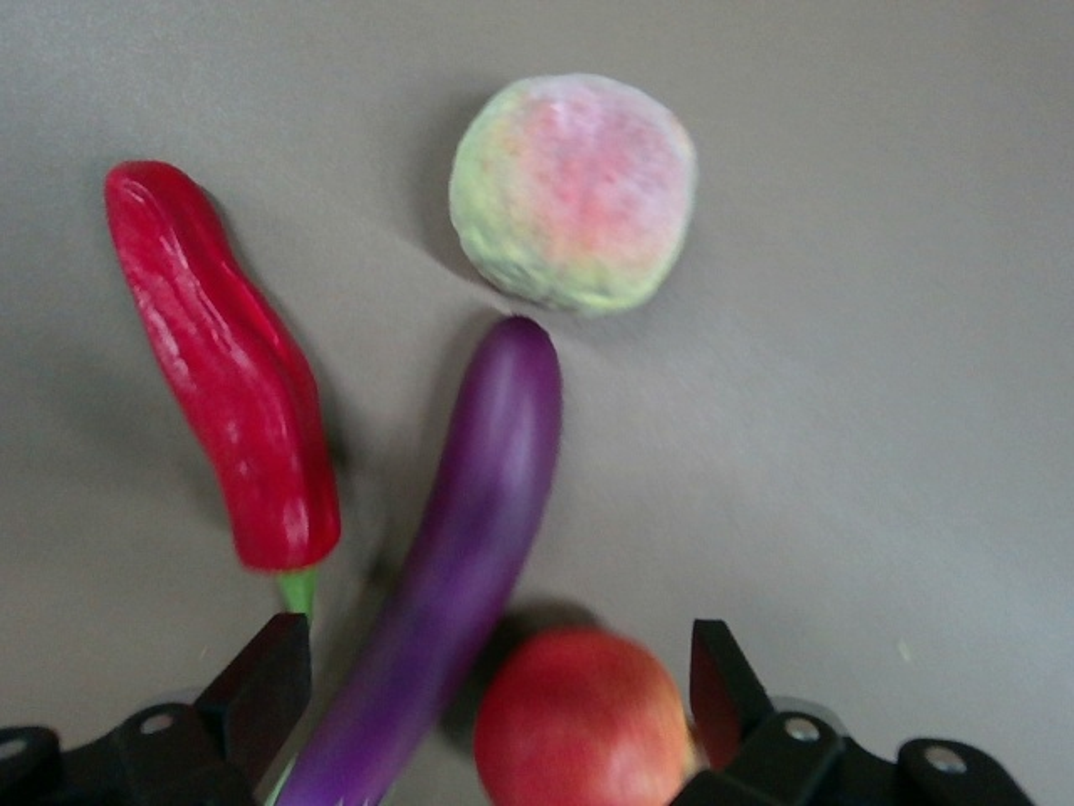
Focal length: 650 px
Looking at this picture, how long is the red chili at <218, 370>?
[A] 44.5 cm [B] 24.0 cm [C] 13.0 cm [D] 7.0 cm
[C] 13.0 cm
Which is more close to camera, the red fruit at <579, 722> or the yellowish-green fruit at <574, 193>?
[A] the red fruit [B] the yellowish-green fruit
[B] the yellowish-green fruit
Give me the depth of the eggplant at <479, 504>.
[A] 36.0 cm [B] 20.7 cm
[B] 20.7 cm
